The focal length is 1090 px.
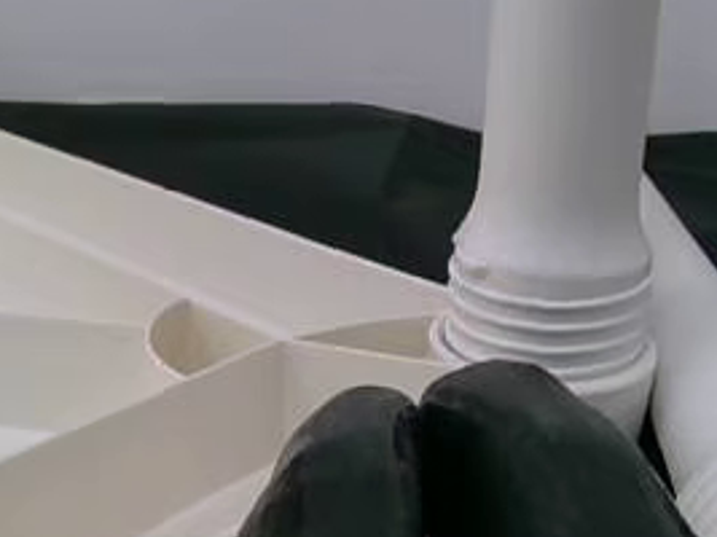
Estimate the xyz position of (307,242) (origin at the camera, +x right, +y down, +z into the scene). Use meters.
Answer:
(-0.011, -0.005, 0.226)

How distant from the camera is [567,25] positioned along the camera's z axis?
6.36 inches

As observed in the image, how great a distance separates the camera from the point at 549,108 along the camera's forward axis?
6.56 inches

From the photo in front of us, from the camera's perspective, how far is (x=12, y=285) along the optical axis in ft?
0.898

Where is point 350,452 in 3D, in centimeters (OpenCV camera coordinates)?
(-0.1, 1.3, 7.6)

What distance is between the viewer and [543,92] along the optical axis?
0.545 ft

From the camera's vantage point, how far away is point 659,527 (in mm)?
66

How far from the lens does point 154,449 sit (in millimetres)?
180

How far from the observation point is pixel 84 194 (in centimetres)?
27.3

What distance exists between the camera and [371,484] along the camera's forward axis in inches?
2.83

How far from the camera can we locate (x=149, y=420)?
18.0cm
